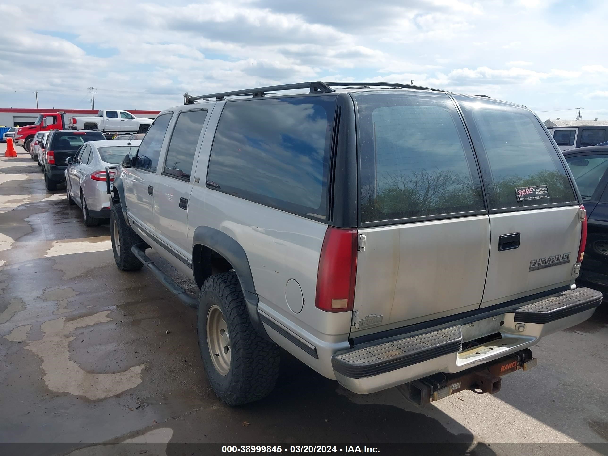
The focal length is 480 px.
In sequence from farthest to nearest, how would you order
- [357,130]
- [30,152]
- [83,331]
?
[30,152], [83,331], [357,130]

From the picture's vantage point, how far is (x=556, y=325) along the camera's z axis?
2934mm

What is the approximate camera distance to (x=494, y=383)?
2.77 m

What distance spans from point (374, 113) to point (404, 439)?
202 cm

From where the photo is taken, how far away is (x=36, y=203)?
12.6 m

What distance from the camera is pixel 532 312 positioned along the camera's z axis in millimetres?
2834

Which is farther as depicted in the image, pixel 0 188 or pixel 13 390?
pixel 0 188

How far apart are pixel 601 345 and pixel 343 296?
3.39 metres

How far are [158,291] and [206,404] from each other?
2.65 metres

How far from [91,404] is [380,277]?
7.74 ft

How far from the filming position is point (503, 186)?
2.88 m

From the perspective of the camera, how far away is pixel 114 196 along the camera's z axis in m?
6.56

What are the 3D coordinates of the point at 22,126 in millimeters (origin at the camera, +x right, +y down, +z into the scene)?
(-27035, -9706, 45812)

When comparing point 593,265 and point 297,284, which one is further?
point 593,265

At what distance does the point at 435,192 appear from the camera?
8.59ft

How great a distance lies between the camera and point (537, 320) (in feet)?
9.27

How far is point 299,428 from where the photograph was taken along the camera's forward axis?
3.11 meters

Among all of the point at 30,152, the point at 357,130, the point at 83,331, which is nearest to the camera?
the point at 357,130

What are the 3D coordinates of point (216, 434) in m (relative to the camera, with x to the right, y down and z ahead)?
(-0.56, 1.31, 3.04)

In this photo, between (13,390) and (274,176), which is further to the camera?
(13,390)

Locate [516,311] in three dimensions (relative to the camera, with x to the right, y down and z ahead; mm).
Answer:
(1280, 501, 2875)

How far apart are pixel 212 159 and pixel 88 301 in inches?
112

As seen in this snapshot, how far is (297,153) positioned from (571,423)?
2574 mm
